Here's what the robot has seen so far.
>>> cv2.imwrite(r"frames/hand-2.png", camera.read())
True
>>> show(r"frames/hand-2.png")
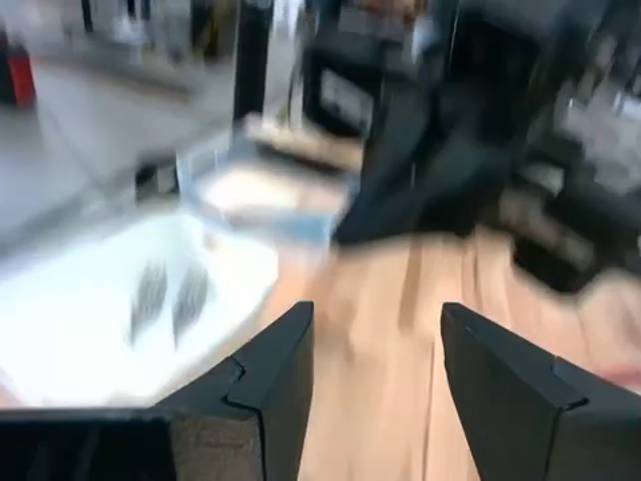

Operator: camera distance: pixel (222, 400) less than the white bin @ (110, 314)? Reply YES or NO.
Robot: YES
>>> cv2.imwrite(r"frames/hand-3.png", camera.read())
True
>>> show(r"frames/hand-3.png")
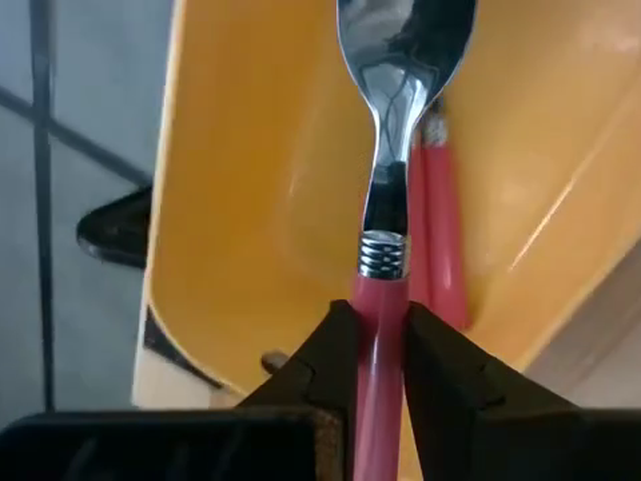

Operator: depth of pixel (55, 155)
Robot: about 1.528 m
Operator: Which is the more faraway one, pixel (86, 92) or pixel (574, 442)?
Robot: pixel (86, 92)
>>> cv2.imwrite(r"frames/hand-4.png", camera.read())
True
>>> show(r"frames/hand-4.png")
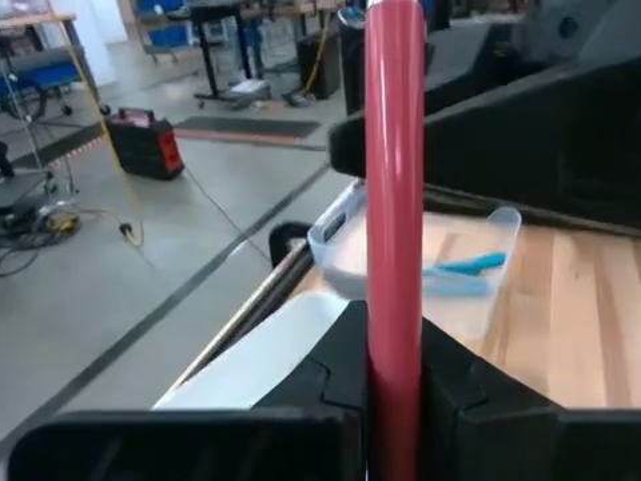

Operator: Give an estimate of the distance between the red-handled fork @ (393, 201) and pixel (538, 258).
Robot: about 0.496 m
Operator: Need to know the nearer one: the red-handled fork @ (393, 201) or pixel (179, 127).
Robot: the red-handled fork @ (393, 201)
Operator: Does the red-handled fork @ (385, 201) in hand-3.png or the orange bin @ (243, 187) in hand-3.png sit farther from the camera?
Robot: the orange bin
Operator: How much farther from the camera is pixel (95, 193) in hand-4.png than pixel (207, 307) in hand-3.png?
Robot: 2.735 m
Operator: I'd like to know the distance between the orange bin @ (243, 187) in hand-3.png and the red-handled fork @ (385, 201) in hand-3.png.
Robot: about 0.111 m
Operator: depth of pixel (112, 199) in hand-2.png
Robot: about 2.068 m
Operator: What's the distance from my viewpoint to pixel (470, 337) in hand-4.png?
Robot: about 0.410 m
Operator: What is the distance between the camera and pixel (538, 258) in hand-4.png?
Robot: about 0.499 m
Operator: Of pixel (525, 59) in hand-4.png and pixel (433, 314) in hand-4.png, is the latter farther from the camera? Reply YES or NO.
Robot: YES
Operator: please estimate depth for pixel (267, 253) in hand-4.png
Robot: about 2.120 m
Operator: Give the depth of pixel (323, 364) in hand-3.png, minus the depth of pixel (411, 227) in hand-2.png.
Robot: -0.119 m
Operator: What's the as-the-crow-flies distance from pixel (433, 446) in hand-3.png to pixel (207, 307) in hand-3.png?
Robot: about 0.130 m
